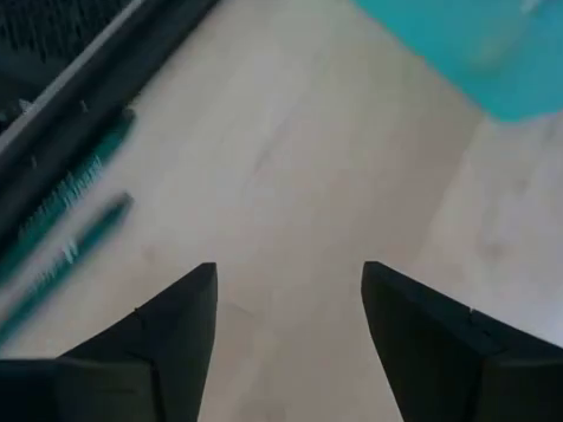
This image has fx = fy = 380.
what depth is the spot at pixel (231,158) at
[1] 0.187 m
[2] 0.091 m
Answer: 1
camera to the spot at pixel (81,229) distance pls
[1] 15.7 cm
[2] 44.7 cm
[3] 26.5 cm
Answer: 1
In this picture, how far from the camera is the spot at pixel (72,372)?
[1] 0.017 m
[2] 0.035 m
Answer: 2
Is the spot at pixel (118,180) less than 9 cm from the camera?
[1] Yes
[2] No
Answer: 2
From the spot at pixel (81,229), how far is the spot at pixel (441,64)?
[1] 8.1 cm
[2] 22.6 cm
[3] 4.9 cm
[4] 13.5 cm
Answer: 2
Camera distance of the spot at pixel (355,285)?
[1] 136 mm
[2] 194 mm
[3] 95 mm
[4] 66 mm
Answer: 2
